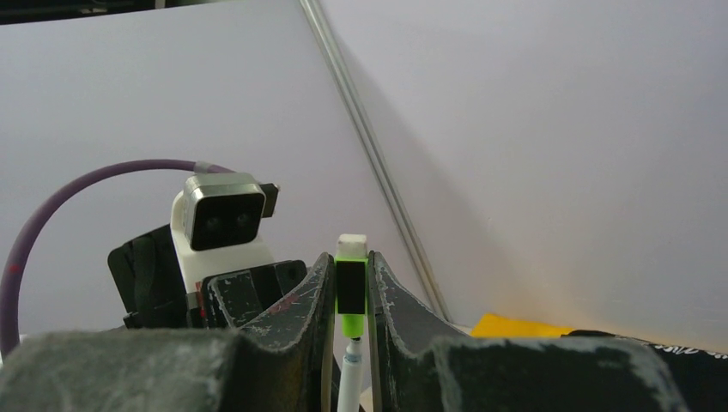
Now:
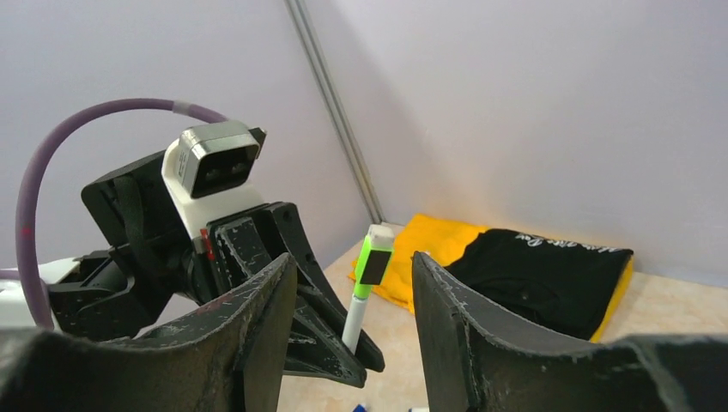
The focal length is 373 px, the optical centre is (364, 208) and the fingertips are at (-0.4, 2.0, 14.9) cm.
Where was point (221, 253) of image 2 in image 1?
[211, 309]
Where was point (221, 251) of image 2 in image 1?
[212, 306]
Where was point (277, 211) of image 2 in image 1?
[281, 267]
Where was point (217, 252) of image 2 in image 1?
[208, 308]
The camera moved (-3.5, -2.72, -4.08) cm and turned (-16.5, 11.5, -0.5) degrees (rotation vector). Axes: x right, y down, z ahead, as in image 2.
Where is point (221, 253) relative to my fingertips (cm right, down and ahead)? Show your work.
Match in image 1: (211, 309)
Lens distortion: small
With the camera's turn undone = (211, 309) rotated by (16.5, -11.5, 0.5) degrees = (121, 202)
Shift in x = 121 - 221 = -100 px
Pixels from centre = 121 - 364 = -243 px
Depth = (focal length · move right - pixels from centre · move ahead) / shift = (373 · (-3.5) - (-243) · (-4.08)) / (-100) = (-1305.5 - 991.44) / (-100) = -2296.94 / (-100) = 23.0 cm
Right of the camera = (x - centre x) · depth / focal length = (221 - 364) · 23.0 / 373 = -8.8 cm
Down from the camera = (y - centre y) · depth / focal length = (253 - 208) · 23.0 / 373 = 2.8 cm
From the fingertips = (right, down, depth) - fingertips = (-8.8, 2.8, 23.0) - (-0.4, 2.0, 14.9) = (-8.4, 0.8, 8.1) cm
Between the fingers? no
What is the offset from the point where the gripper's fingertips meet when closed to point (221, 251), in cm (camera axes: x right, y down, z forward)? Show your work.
Match in image 1: (212, 306)
Lens distortion: small
With the camera's turn undone = (212, 306) rotated by (16.5, -11.5, 0.5) degrees = (122, 199)
Shift in x = 122 - 221 = -99 px
Pixels from centre = 122 - 364 = -242 px
Depth = (focal length · move right - pixels from centre · move ahead) / shift = (373 · (-3.5) - (-242) · (-4.08)) / (-99) = (-1305.5 - 987.36) / (-99) = -2292.86 / (-99) = 23.2 cm
Right of the camera = (x - centre x) · depth / focal length = (221 - 364) · 23.2 / 373 = -8.9 cm
Down from the camera = (y - centre y) · depth / focal length = (251 - 208) · 23.2 / 373 = 2.7 cm
From the fingertips = (right, down, depth) - fingertips = (-8.9, 2.7, 23.2) - (-0.4, 2.0, 14.9) = (-8.5, 0.7, 8.3) cm
Between the fingers? no
